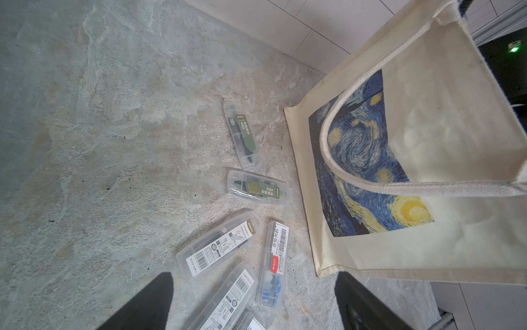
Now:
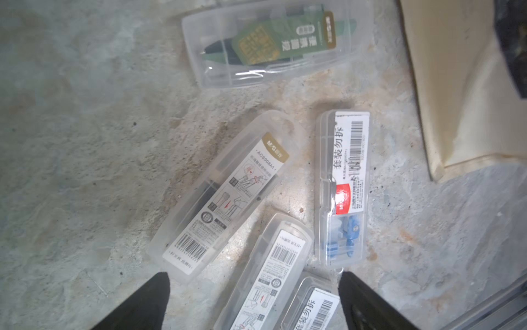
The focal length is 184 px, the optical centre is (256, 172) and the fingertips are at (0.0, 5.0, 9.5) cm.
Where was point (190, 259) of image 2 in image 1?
[198, 267]
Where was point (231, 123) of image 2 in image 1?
[233, 211]
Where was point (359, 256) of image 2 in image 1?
[279, 308]
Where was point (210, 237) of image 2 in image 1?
[211, 258]
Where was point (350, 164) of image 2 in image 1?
[279, 247]
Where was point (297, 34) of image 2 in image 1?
[267, 189]
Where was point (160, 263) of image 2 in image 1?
[181, 265]
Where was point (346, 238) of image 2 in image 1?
[273, 291]
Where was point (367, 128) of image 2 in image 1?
[287, 233]
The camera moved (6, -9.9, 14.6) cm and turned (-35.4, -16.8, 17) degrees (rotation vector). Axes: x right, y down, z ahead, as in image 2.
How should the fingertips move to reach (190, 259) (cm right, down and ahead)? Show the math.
Match in image 1: (198, 267)
Lens distortion: small
With the camera's turn undone = (198, 267) rotated by (35.4, 16.8, -17) degrees = (268, 149)
Disparity in y = 149 - 259 = -110 px
Pixels from centre = 149 - 172 = -23 px
Depth = (focal length × move down - pixels from centre × move ahead) / disparity = (184 × (-9.9) - (-23) × 14.6) / (-110) = (-1821.6 - (-335.8)) / (-110) = -1485.8 / (-110) = 13.5 cm
Right of the camera ≈ -4.8 cm
Down from the camera ≈ 5.9 cm
From the fingertips = (right, down, depth) - fingertips = (-4.8, 5.9, 13.5) - (0.0, 5.0, 9.5) = (-4.8, 0.9, 4.0) cm
Between the fingers? no
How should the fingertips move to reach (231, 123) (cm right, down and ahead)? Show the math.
Match in image 1: (233, 211)
Lens distortion: small
With the camera's turn undone = (233, 211) rotated by (35.4, 16.8, -17) degrees = (284, 90)
Disparity in x = 284 - 231 = 53 px
Pixels from centre = 284 - 256 = 28 px
Depth = (focal length × move right - pixels from centre × move ahead) / disparity = (184 × 6 - 28 × 14.6) / 53 = (1104 - 408.8) / 53 = 695.2 / 53 = 13.1 cm
Right of the camera ≈ -1.8 cm
Down from the camera ≈ -3.2 cm
From the fingertips = (right, down, depth) - fingertips = (-1.8, -3.2, 13.1) - (0.0, 5.0, 9.5) = (-1.8, -8.2, 3.6) cm
Between the fingers? no
